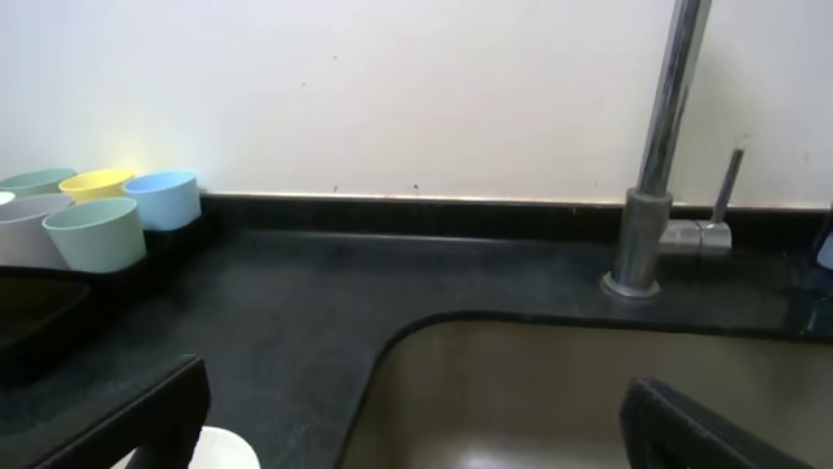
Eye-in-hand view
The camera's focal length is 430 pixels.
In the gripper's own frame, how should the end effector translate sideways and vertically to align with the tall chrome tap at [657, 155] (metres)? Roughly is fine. right 0.20 m / down 0.03 m
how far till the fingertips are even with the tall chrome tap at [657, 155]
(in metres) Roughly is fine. approx. 0.28 m
